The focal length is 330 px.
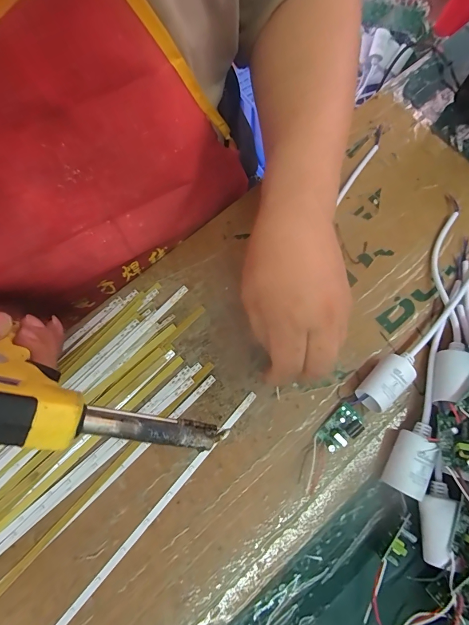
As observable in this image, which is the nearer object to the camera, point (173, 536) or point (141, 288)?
point (173, 536)

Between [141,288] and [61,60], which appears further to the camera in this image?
[141,288]

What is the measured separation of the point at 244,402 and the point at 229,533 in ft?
0.317

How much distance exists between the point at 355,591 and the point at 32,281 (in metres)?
0.340

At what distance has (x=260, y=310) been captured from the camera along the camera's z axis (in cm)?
23.1

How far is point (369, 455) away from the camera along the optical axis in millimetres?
264

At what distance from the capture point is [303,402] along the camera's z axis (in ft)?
0.913

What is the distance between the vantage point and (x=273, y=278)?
8.43 inches

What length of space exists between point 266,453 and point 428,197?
0.958 ft

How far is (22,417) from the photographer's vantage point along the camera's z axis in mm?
165

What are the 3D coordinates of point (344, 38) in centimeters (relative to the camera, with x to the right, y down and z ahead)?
(8.5, -21.1, 25.3)

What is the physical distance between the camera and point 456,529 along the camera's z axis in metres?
0.224

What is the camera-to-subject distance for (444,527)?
22.8 cm

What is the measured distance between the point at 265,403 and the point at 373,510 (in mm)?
116

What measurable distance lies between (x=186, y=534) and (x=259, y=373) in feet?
0.442

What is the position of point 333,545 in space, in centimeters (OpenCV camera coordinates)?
(7.6, 17.8, 25.1)

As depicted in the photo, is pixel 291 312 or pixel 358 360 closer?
pixel 291 312

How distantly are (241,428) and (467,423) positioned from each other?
0.165m

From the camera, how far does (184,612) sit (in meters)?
0.238

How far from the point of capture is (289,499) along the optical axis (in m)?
0.255

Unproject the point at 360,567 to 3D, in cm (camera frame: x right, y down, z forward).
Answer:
(9.4, 19.2, 24.7)
